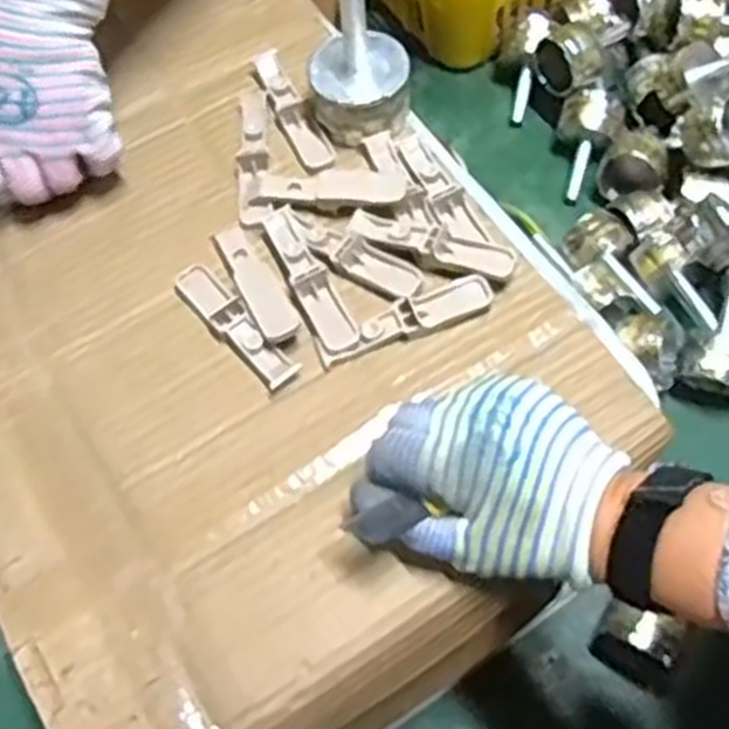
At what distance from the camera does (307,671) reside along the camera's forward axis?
43.7 centimetres

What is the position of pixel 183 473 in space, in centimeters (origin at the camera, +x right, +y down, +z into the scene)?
(-9.3, 5.6, 48.6)

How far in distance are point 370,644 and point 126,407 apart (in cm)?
18.2

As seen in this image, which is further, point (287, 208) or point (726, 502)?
point (287, 208)

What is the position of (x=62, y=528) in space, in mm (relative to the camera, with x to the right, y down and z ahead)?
(-153, 82, 480)

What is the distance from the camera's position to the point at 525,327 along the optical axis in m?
0.513

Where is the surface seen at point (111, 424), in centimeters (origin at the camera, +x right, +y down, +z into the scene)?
(-13.5, 3.1, 50.2)

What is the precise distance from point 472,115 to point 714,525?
0.678m

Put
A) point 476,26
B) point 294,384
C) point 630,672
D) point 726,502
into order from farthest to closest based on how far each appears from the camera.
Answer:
1. point 476,26
2. point 630,672
3. point 294,384
4. point 726,502

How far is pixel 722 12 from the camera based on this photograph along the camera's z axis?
87.6 centimetres

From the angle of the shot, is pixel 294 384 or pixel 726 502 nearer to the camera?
pixel 726 502

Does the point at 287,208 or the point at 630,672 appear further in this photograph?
the point at 630,672

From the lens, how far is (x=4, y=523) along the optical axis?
48.2cm

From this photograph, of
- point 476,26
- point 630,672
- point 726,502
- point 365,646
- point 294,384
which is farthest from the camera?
point 476,26

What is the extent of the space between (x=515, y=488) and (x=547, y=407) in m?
0.049

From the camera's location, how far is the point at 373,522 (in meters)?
0.414

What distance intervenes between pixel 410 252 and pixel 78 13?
0.766 ft

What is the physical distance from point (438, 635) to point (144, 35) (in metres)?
0.456

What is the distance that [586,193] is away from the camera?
0.893 metres

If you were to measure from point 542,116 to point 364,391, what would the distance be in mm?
566

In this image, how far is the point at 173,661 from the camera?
443 millimetres

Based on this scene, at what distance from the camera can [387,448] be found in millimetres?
424

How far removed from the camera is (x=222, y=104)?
596 millimetres
